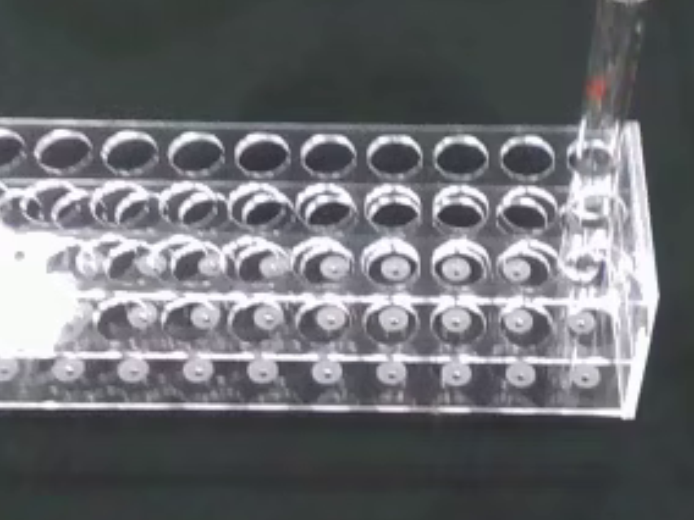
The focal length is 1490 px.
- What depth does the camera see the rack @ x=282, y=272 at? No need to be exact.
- approximately 21 in
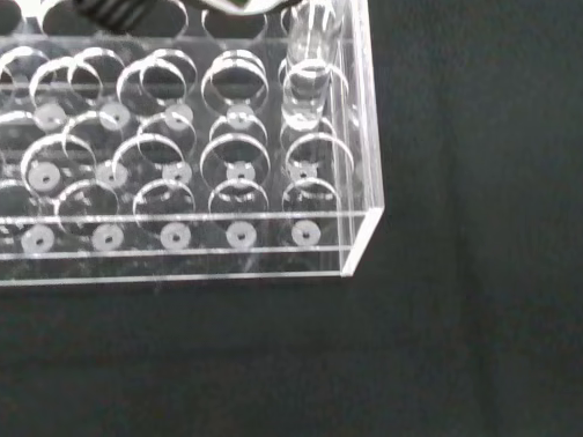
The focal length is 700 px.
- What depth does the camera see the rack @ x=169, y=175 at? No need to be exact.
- approximately 10 in
